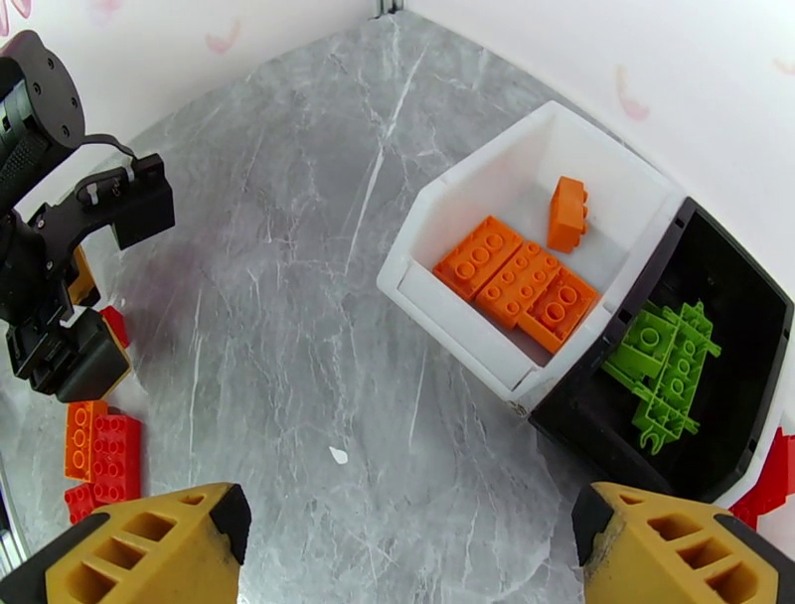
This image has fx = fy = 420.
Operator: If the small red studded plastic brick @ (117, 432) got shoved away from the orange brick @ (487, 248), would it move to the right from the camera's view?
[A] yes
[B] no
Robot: B
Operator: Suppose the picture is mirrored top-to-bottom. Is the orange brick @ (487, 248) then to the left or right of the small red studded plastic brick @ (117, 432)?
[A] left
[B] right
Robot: B
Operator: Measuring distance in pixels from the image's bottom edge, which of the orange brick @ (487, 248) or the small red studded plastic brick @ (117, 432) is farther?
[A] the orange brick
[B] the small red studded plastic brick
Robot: A
